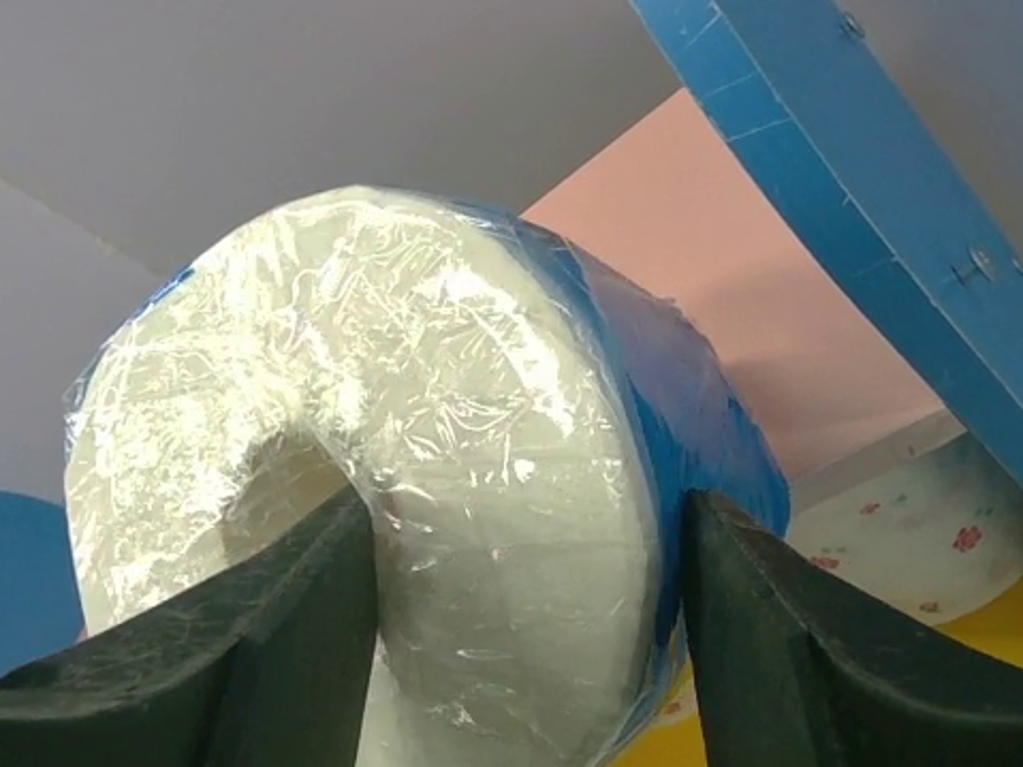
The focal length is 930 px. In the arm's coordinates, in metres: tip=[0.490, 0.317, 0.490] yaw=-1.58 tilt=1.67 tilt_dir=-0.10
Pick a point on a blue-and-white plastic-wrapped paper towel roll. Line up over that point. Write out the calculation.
Blue-and-white plastic-wrapped paper towel roll: pixel (396, 347)
Where the gripper would land: (531, 503)
Error right in the picture: about 0.005 m (measured in the arm's xy plane; from this camera angle, the point appears left of the landing spot)
Error up in the picture: about 0.005 m
Picture right, in the arm's axes = (cos(yaw), sin(yaw)) = (cos(-1.58), sin(-1.58)) = (-0.009, -1.000)
Picture up, in the arm's axes = (-sin(yaw), cos(yaw)) = (1.000, -0.009)
Move = error right * picture right + error up * picture up = 0.005 * (-0.009, -1.000) + 0.005 * (1.000, -0.009) = (0.005, -0.005) m
Target = tip + move = (0.490, 0.317) + (0.005, -0.005) = (0.495, 0.312) m
Length of the move = sqrt(0.005^2 + (-0.005)^2) = 0.007 m
Already lined up (within 0.02 m)? 0.007 < 0.02, so yes
